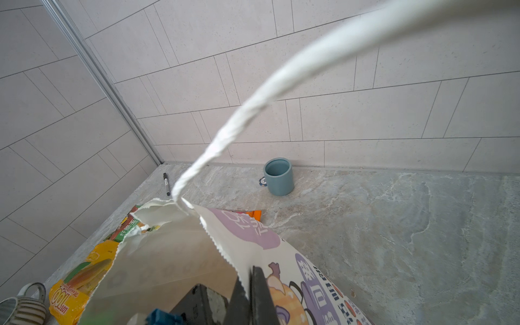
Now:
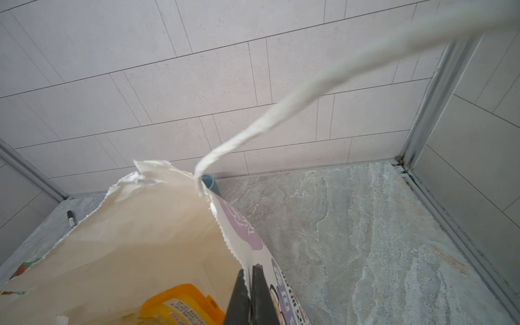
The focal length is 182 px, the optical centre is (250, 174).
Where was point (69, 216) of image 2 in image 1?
[164, 177]
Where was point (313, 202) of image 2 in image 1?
[407, 210]
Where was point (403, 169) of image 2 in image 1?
out of view
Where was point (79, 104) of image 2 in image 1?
[186, 84]
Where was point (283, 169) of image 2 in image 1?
[367, 166]
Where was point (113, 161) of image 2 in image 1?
[201, 136]
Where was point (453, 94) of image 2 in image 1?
out of view
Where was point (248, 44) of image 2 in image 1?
[359, 17]
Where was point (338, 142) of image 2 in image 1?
[456, 142]
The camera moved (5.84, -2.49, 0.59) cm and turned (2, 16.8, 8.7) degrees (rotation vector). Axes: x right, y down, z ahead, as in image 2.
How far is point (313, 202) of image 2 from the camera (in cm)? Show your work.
Same point in image 1: (407, 210)
Lens distortion: small
With the camera's turn undone = (407, 210) rotated by (-2, -16.8, -8.7) degrees = (335, 193)
Parallax in x = 335 - 313 = 22 px
Pixels from centre = 335 - 250 = 85 px
Depth = (focal length * move right - pixels from centre * move ahead) / parallax = (182 * 5.84 - 85 * 0.59) / 22 = (1062.88 - 50.15) / 22 = 1012.73 / 22 = 46.0 cm
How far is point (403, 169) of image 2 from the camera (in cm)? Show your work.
Same point in image 1: out of view, so can't triangulate
Depth ~ 50.9 cm
